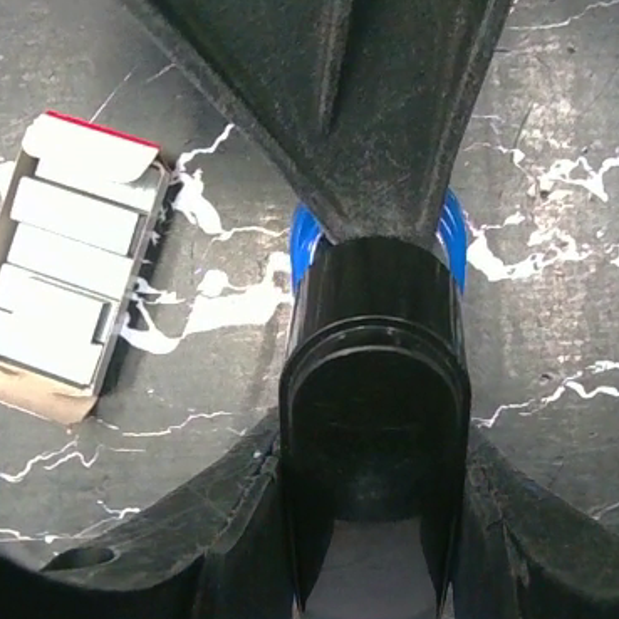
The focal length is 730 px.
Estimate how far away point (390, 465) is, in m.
0.10
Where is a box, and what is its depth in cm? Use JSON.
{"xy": [44, 316], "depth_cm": 20.2}
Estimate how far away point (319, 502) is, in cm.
10.7
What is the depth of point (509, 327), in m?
0.21
